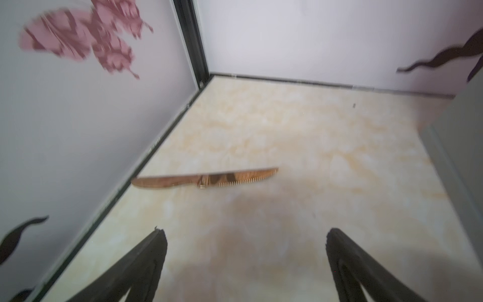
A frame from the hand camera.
> How far ahead of the fingertips is the toothed wooden comb at pixel 206,179, measured along the gripper's pointing direction? (Unit: cm)
Projected onto the approach axis, the distance from the fingertips to the toothed wooden comb at pixel 206,179 comes to 13.7 cm.
> What's the lateral misalignment of the toothed wooden comb at pixel 206,179 relative to the jaws? (Unit: cm)
The side offset from the fingertips to the toothed wooden comb at pixel 206,179 works out to 5.1 cm left.
